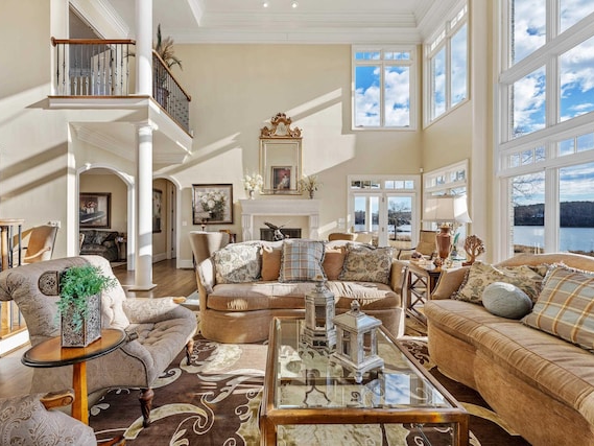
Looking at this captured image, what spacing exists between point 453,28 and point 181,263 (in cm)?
785

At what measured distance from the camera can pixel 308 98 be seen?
25.7 ft

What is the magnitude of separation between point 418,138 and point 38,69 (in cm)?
779

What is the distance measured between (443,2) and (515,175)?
420 centimetres

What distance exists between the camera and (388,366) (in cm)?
172

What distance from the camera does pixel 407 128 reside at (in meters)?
7.87

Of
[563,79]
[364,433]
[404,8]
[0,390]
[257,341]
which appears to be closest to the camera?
[364,433]

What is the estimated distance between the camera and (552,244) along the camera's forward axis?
411 cm

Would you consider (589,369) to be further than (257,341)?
No

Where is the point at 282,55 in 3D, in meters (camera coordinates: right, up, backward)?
(-0.37, 4.14, -7.79)

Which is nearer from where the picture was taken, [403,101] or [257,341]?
[257,341]

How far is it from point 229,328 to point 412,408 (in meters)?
2.14

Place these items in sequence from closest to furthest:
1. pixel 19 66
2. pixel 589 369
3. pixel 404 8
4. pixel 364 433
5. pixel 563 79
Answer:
pixel 589 369 → pixel 364 433 → pixel 563 79 → pixel 19 66 → pixel 404 8

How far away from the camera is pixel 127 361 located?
1.78 meters

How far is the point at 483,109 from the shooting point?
5.13 meters

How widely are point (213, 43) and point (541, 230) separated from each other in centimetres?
781

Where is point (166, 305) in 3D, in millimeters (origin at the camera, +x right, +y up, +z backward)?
(-1068, -673, -2539)

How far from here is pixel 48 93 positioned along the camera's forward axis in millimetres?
5080

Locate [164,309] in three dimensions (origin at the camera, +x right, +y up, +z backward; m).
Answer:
(-1.08, -0.70, -2.52)

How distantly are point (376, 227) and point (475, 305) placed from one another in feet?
17.4

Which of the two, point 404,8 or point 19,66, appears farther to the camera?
point 404,8

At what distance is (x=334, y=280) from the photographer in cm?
362

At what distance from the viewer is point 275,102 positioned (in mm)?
7822
